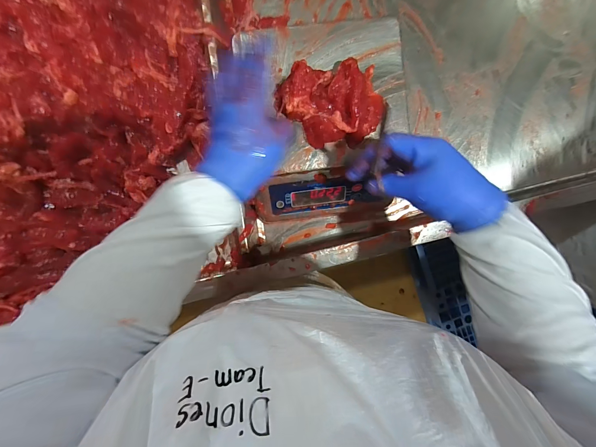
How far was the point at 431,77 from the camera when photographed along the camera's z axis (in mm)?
521

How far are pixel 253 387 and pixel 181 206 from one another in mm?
175

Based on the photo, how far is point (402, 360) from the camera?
202 millimetres

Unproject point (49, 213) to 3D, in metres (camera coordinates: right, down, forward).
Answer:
(-0.396, -0.016, 0.461)

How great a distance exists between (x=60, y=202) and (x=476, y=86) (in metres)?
0.74

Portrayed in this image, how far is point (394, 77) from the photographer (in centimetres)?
39.2

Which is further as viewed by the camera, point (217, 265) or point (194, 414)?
point (217, 265)

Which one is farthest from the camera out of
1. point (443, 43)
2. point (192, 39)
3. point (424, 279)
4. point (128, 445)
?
point (424, 279)

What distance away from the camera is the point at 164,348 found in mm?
205

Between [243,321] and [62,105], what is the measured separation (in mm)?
456

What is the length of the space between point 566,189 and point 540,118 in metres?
0.14

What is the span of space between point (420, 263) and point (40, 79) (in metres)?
1.19

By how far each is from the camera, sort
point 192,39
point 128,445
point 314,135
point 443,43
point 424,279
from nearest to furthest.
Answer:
1. point 128,445
2. point 314,135
3. point 192,39
4. point 443,43
5. point 424,279

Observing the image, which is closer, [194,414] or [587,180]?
[194,414]

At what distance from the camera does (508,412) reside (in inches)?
7.52

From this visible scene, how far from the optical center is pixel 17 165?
0.45 meters

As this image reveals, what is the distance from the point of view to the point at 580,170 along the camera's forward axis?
1.797 ft

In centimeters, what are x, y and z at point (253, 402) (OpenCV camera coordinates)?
(-2.5, 10.0, 16.2)

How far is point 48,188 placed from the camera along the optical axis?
1.504ft

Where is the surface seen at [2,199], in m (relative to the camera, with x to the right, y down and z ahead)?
(-0.465, -0.037, 0.455)

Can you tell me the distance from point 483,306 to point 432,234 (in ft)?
0.64

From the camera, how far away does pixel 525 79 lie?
521 millimetres

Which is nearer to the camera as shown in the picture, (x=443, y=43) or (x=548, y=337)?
(x=548, y=337)
